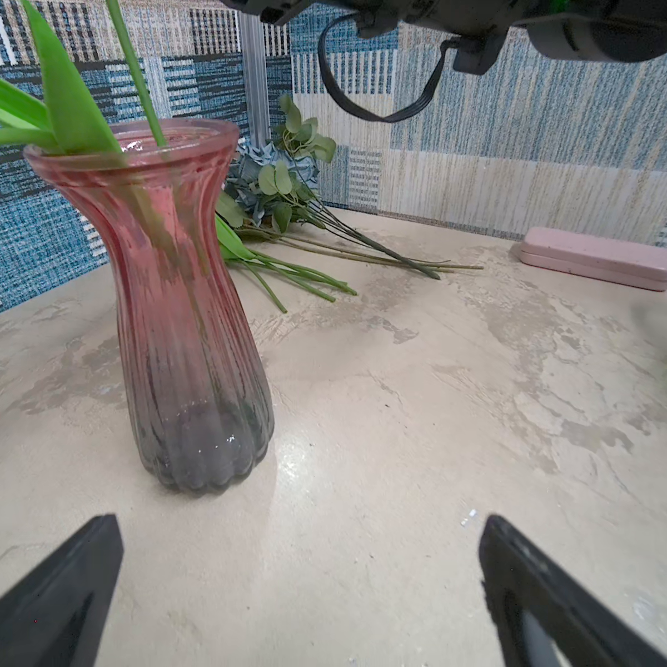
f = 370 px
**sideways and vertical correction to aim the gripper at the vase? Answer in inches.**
Left: 2.4 inches and up: 0.2 inches.

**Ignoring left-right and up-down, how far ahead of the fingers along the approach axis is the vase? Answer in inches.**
5.0 inches.

